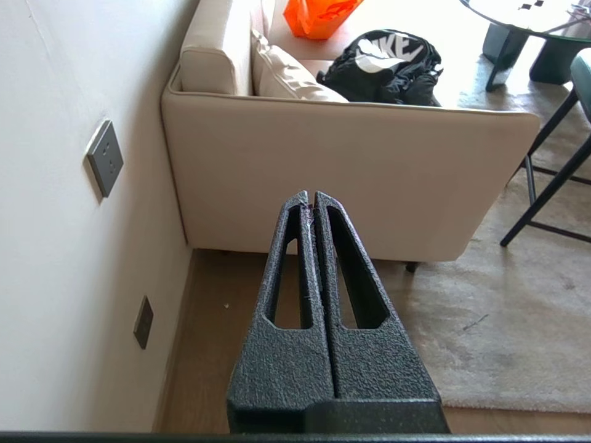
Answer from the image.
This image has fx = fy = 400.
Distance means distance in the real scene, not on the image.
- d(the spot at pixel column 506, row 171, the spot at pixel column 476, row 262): 56.0 centimetres
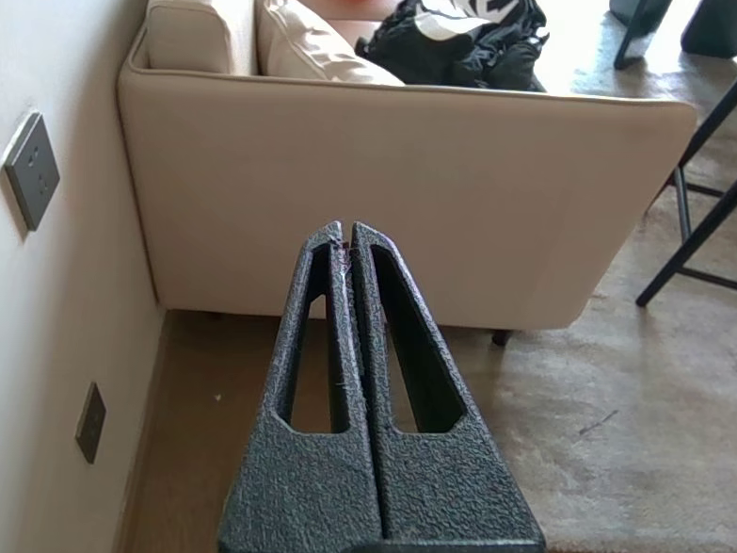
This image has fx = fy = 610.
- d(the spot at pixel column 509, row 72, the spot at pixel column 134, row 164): 77.3 centimetres
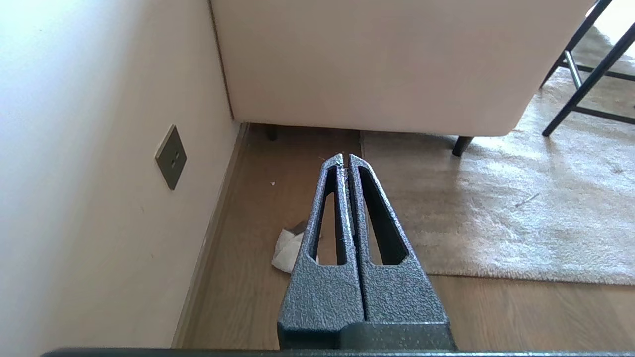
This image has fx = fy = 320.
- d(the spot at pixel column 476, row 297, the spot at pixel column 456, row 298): 5.2 centimetres
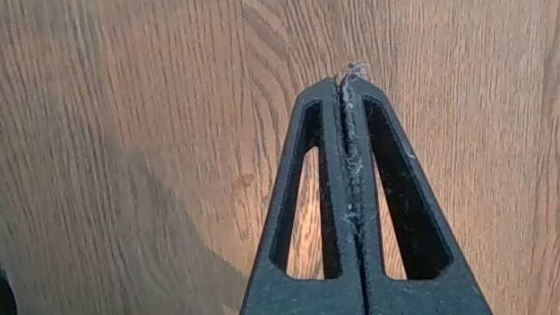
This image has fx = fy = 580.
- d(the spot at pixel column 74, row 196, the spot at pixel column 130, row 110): 10.3 centimetres
